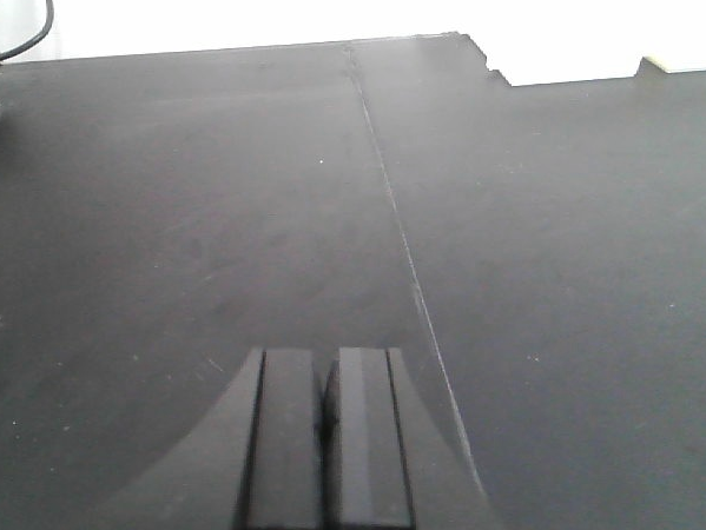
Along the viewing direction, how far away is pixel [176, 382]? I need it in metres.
Close to 0.297 metres.
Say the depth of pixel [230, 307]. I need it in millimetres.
Pixel [230, 307] sits about 342 millimetres away.
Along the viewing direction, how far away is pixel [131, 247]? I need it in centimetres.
I'd say 39.8 centimetres.
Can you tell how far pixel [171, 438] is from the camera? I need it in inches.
Close to 10.6 inches.
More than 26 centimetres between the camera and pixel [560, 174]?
Yes.
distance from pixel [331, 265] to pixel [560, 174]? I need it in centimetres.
Roughly 20.2 centimetres in a straight line.
